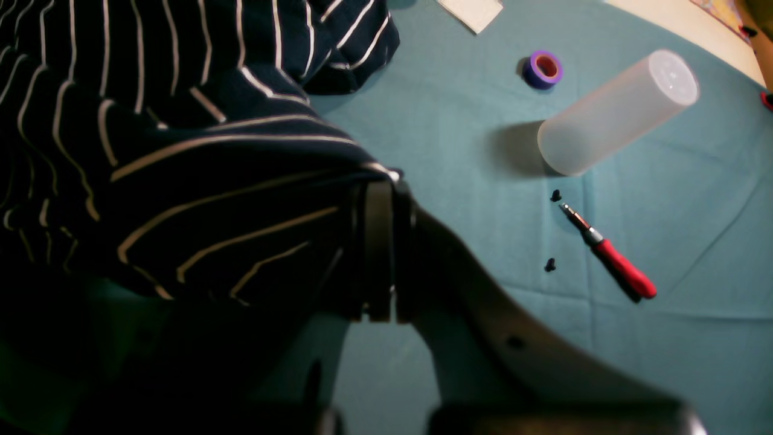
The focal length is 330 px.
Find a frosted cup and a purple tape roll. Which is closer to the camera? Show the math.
Frosted cup: pixel (653, 89), depth ≈ 30.9 cm
Purple tape roll: pixel (543, 71), depth ≈ 45.5 cm
Depths: 30.9 < 45.5
Answer: frosted cup
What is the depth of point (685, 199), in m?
0.48
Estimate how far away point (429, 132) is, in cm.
37.2
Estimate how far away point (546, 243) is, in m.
0.38
